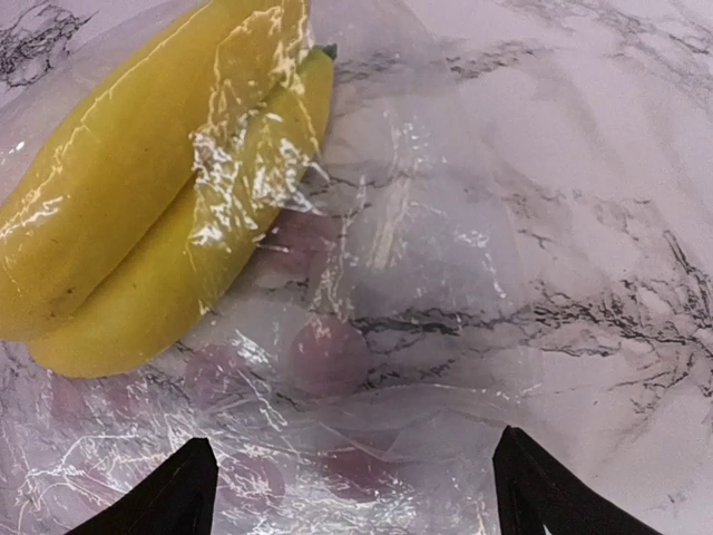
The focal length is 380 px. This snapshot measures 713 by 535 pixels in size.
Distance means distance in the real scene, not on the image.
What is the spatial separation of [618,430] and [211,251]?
0.153m

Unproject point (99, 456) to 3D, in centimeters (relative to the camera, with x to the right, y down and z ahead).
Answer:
(-10.6, 8.2, 12.6)

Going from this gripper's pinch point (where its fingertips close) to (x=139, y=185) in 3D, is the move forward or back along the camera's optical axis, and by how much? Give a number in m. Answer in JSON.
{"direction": "back", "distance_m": 0.017}

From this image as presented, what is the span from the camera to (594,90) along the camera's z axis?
0.398 ft

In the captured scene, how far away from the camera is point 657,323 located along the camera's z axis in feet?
0.365

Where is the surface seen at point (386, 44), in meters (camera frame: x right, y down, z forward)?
(0.015, -0.085, 0.130)

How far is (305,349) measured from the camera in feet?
0.403

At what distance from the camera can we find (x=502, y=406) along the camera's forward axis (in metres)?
0.115

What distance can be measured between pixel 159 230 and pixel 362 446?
0.300 ft

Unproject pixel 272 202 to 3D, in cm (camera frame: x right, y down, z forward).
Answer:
(-2.2, -1.8, 10.7)

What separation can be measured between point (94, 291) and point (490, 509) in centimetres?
14.5

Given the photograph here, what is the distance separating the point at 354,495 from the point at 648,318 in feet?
0.411

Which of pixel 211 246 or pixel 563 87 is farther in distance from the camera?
pixel 563 87

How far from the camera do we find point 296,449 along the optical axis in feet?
0.393

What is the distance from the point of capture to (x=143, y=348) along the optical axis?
10.1 cm

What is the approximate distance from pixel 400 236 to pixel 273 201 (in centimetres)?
4.2

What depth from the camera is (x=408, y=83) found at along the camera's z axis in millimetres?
128

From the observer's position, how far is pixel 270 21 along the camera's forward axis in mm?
84

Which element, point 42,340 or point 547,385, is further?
point 547,385

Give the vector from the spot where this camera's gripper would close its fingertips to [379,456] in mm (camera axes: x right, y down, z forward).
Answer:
(8, 13, 23)

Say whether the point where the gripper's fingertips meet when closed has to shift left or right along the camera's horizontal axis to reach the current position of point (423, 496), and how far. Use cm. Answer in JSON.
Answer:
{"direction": "right", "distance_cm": 2.4}

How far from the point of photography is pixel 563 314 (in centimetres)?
11.6

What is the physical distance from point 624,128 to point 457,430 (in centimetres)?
13.2

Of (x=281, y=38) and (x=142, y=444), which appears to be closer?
(x=281, y=38)

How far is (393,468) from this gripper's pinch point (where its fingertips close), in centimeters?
3.1
